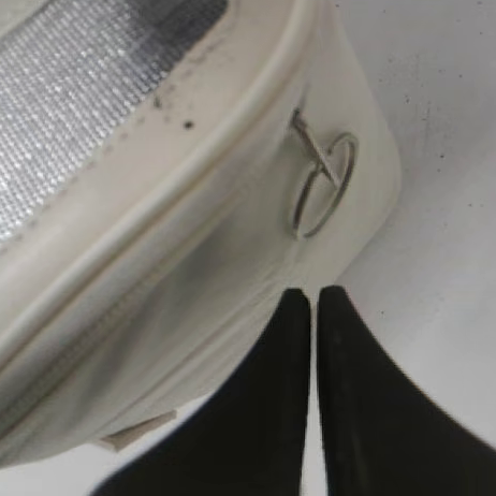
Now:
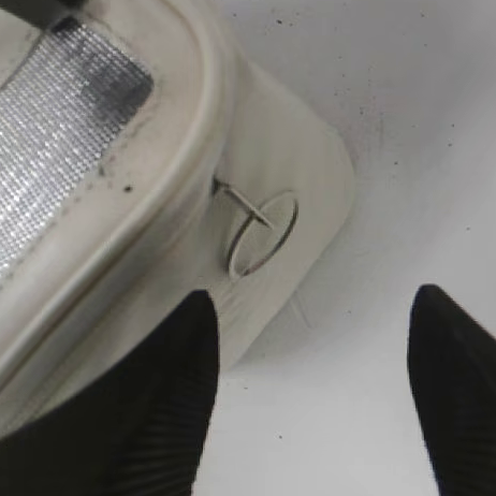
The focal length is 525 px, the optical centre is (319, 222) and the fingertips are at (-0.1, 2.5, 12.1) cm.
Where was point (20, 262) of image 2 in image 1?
[47, 208]
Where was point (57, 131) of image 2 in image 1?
[95, 68]
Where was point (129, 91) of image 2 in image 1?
[187, 21]
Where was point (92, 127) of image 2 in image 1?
[138, 63]
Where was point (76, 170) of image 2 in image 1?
[116, 112]
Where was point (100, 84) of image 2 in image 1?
[153, 13]
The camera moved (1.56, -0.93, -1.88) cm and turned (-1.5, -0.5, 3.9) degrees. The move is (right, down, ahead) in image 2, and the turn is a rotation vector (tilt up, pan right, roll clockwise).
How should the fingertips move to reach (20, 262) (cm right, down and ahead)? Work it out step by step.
Match in image 1: (47, 208)
Lens distortion: small
Without the rotation = (47, 208) rotated by (1.5, 0.5, -3.9) degrees = (52, 213)
Disparity in y = 213 - 262 = -49 px
Pixels from centre = 213 - 222 = -9 px
Depth = (focal length * move down - pixels from centre * move ahead) / disparity = (525 * (-0.93) - (-9) * (-1.88)) / (-49) = (-488.25 - 16.92) / (-49) = -505.17 / (-49) = 10.3 cm
Right of the camera = (x - centre x) * depth / focal length = (20 - 319) * 10.3 / 525 = -5.9 cm
Down from the camera = (y - centre y) * depth / focal length = (262 - 222) * 10.3 / 525 = 0.8 cm
Offset = (right, down, depth) - fingertips = (-5.9, 0.8, 10.3) - (-0.1, 2.5, 12.1) = (-5.8, -1.7, -1.8) cm
Between the fingers? no
